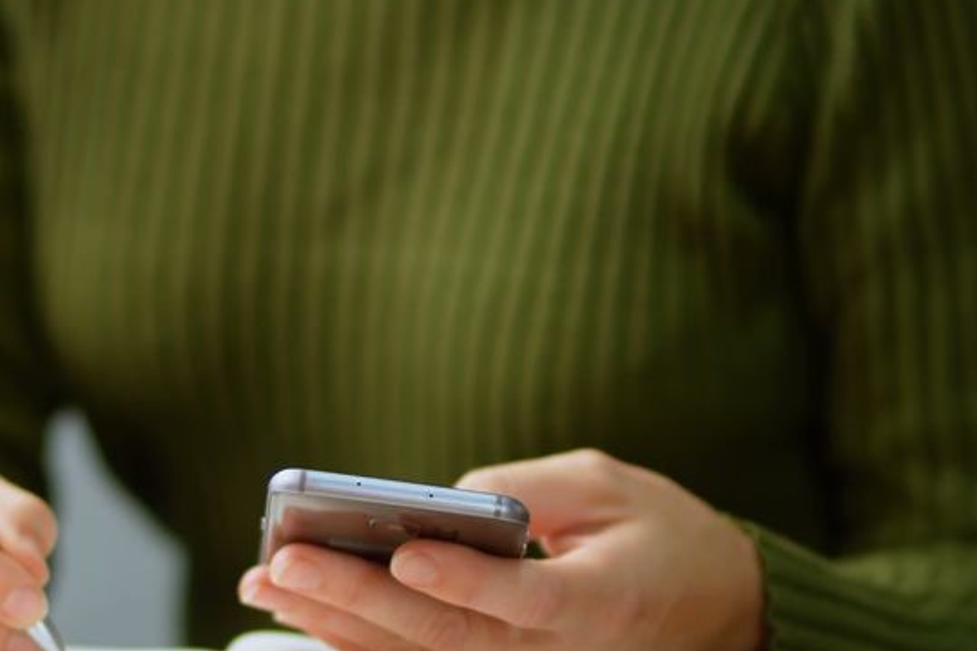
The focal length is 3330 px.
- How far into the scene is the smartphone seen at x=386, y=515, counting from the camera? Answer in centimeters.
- 83.3 centimeters.
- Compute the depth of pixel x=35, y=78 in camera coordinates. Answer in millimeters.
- 1166 millimeters.
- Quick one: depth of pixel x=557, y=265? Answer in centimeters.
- 110.0 centimeters.
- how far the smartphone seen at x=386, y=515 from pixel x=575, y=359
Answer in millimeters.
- 279 millimeters.
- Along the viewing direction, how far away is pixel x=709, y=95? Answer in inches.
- 42.5 inches.
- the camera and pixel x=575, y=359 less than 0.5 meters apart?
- No.
